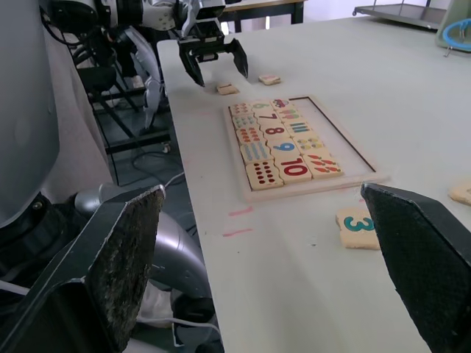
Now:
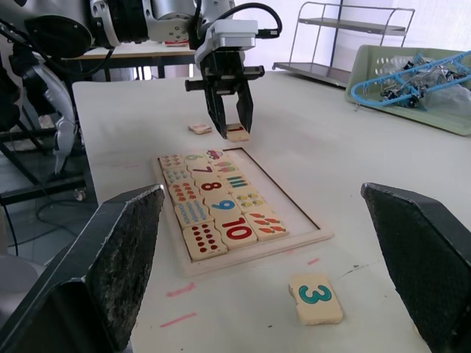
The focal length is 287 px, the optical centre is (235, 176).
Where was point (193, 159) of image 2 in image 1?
[260, 108]
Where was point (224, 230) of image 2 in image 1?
[282, 167]
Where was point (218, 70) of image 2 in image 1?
moved
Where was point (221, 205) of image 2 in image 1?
[281, 147]
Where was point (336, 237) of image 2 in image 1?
[392, 180]
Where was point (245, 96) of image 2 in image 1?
moved
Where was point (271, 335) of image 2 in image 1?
[312, 251]
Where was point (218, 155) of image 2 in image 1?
[284, 104]
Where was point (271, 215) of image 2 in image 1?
[328, 157]
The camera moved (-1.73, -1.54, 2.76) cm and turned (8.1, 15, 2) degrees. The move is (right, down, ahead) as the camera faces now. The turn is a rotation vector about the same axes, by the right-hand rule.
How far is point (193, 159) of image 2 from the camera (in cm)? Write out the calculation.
Match in image 1: (260, 108)
Lens distortion: small
Without the rotation = (260, 108) rotated by (-8.1, -15, -2) degrees = (183, 150)
Shift in x = 183 - 193 = -10 px
Pixels from centre = 183 - 235 = -52 px
Depth = (focal length · move right - pixels from centre · move ahead) / shift = (287 · (-1.73) - (-52) · 2.76) / (-10) = (-496.51 - (-143.52)) / (-10) = -352.99 / (-10) = 35.3 cm
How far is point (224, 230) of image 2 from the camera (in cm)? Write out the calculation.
Match in image 1: (282, 167)
Lens distortion: small
Without the rotation = (282, 167) rotated by (-8.1, -15, -2) degrees = (207, 208)
Shift in y = 208 - 230 = -22 px
Pixels from centre = 208 - 176 = 32 px
Depth = (focal length · move down - pixels from centre · move ahead) / shift = (287 · (-1.54) - 32 · 2.76) / (-22) = (-441.98 - 88.32) / (-22) = -530.3 / (-22) = 24.1 cm
